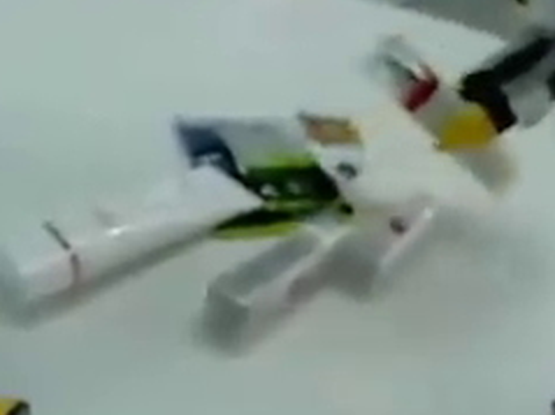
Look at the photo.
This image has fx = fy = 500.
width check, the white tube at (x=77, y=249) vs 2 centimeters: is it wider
yes
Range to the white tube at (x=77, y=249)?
I'd estimate 254 millimeters.
